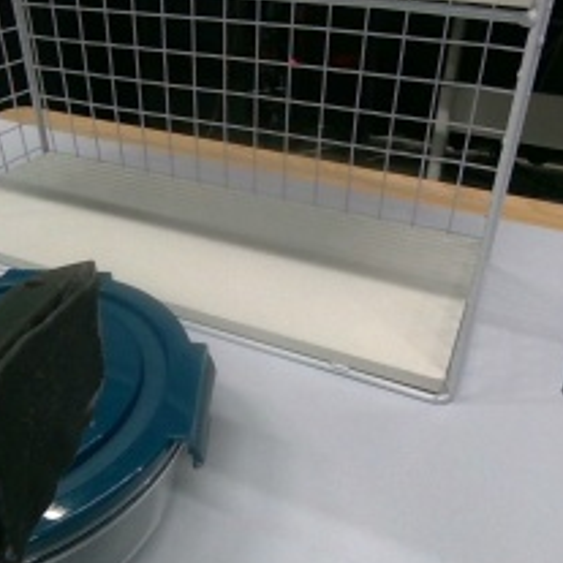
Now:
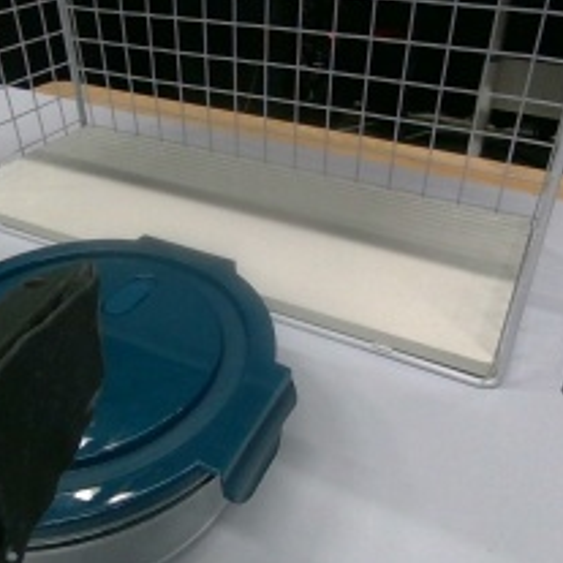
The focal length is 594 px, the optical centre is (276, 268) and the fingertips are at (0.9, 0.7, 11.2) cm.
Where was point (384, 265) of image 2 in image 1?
[341, 286]
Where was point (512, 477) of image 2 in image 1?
[465, 489]
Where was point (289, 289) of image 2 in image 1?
[248, 311]
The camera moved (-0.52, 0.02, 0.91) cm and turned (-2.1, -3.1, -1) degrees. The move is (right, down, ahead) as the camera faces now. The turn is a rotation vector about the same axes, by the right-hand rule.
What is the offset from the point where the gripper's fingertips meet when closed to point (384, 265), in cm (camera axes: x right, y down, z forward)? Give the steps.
In image 1: (341, 286)
Lens distortion: small, but the point shifts too little to triangulate reliably
Depth ~ 35.6 cm
Right of the camera = (x - centre x) * depth / focal length = (384 - 276) * 35.6 / 594 = 6.5 cm
Down from the camera = (y - centre y) * depth / focal length = (265 - 268) * 35.6 / 594 = -0.2 cm
Offset = (right, down, depth) - fingertips = (6.5, -0.2, 35.6) - (0.9, 0.7, 11.2) = (5.6, -0.9, 24.4) cm
Is that point where the fingertips would close? no
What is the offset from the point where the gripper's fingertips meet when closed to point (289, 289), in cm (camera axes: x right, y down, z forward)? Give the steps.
In image 1: (248, 311)
Lens distortion: small
Without the rotation = (248, 311) rotated by (2.1, 3.1, 1) degrees = (280, 289)
Shift in x = 280 - 289 = -9 px, too small to triangulate
Depth ~ 33.6 cm
Right of the camera = (x - centre x) * depth / focal length = (289 - 276) * 33.6 / 594 = 0.7 cm
Down from the camera = (y - centre y) * depth / focal length = (289 - 268) * 33.6 / 594 = 1.2 cm
Offset = (right, down, depth) - fingertips = (0.7, 1.2, 33.6) - (0.9, 0.7, 11.2) = (-0.2, 0.5, 22.4) cm
Is that point where the fingertips would close? no
